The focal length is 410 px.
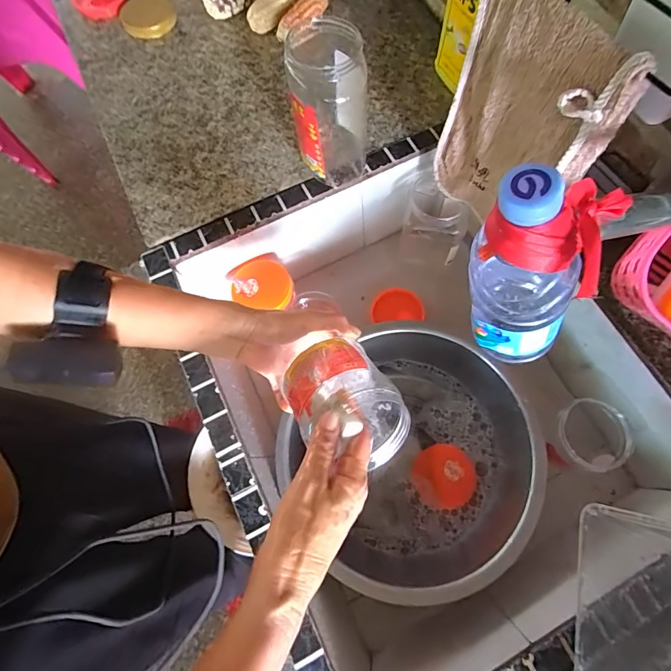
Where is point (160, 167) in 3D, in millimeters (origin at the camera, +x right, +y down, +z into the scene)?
(-254, -246, 602)

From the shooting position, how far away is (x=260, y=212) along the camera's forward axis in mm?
578

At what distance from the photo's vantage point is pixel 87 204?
4.493ft

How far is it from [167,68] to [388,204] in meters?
0.422

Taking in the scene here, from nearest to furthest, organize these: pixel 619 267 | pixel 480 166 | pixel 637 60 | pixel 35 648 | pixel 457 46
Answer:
pixel 637 60, pixel 35 648, pixel 619 267, pixel 480 166, pixel 457 46

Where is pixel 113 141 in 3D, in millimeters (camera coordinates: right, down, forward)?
(-331, -293, 622)

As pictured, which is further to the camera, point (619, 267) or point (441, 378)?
point (441, 378)

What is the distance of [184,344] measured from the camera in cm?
37.8

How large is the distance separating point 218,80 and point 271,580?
69.8 centimetres

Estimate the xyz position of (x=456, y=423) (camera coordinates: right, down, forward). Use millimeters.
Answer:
(186, 133, 630)

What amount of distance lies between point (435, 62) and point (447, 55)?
45 mm

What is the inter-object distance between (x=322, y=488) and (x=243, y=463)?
0.217 meters

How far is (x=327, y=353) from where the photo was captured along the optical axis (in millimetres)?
388

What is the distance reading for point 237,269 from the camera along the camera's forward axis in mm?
633

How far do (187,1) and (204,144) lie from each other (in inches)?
12.64

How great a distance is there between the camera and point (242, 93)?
2.111ft

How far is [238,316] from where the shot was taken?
14.96 inches

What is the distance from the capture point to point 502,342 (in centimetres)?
30.6

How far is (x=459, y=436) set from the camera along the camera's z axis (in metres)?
0.624

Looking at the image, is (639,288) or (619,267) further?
(619,267)

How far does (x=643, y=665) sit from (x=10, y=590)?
20.74 inches

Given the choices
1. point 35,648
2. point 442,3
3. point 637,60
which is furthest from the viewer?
point 442,3
